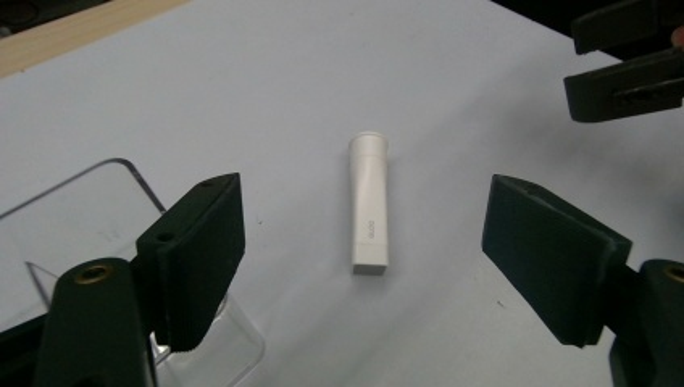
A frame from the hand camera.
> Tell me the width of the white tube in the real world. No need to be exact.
Probably around 2 centimeters.
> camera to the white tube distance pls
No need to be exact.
20 centimeters, roughly.
